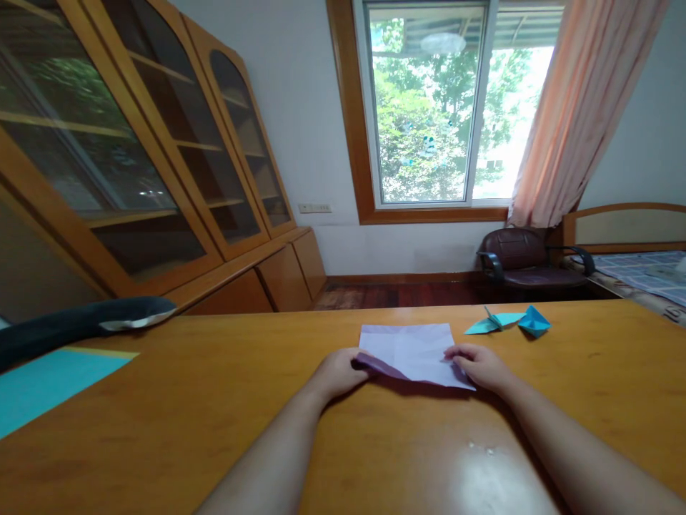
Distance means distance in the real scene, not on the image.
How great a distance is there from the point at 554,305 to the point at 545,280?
79.5 cm

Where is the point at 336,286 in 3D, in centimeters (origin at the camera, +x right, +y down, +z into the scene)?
(-4.0, 33.4, 205.1)

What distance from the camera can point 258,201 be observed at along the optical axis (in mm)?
1477

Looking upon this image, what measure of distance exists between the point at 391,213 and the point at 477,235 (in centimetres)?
78.6

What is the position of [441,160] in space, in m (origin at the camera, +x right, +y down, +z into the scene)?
(2.524, -3.364, 5.363)

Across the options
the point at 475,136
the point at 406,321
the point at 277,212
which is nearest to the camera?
the point at 406,321

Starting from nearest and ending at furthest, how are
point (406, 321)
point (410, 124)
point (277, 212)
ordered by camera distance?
1. point (406, 321)
2. point (277, 212)
3. point (410, 124)

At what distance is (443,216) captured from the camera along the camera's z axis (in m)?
1.59

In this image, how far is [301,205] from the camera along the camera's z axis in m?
1.82

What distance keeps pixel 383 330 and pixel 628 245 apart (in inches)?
83.56

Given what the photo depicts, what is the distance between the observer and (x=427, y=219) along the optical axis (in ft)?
5.36

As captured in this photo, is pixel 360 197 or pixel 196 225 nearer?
pixel 196 225

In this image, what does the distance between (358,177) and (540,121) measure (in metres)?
1.21

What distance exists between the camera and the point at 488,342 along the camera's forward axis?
0.42 meters

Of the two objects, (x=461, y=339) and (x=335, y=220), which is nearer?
(x=461, y=339)

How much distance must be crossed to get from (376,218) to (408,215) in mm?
250

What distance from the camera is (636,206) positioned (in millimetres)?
1007

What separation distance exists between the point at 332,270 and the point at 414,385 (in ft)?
5.61

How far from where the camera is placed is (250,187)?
1.41m

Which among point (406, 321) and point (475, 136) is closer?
point (406, 321)

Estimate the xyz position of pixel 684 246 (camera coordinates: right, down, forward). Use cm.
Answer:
(262.7, -11.2, 111.1)

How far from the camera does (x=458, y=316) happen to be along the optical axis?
51.4 cm

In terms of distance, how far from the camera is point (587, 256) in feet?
3.31
